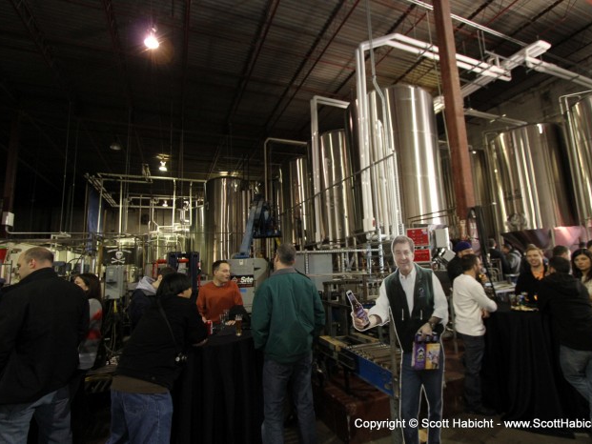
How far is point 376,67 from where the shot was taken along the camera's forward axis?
31.6 ft

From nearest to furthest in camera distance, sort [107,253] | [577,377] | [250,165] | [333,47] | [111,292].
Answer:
[577,377] < [111,292] < [333,47] < [107,253] < [250,165]

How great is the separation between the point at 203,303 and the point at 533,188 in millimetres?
8181

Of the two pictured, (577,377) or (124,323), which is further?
(124,323)

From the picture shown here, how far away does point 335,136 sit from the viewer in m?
8.33

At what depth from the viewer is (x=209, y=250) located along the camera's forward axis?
1105cm

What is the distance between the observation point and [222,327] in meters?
3.77

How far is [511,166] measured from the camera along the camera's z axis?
8.41 m

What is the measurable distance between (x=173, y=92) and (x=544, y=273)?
34.2ft

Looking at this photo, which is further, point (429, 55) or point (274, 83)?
point (274, 83)

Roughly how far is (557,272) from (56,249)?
15.2m

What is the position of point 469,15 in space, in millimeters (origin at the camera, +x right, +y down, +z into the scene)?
(4133, -4911, 7745)

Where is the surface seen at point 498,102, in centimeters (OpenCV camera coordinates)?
(713, -422, 1144)

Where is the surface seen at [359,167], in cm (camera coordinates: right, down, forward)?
(130, -111, 667)

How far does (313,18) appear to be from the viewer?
7.70 meters

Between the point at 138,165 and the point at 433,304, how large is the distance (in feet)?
56.2

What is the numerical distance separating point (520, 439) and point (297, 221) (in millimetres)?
7088

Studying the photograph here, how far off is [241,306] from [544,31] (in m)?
10.2

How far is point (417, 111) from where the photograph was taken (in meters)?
6.53

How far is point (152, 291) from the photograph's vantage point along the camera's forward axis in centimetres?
451

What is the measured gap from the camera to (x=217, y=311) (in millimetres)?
4490

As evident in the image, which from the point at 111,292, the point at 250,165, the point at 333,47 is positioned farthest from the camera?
the point at 250,165

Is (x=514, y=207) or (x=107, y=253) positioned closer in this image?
(x=514, y=207)
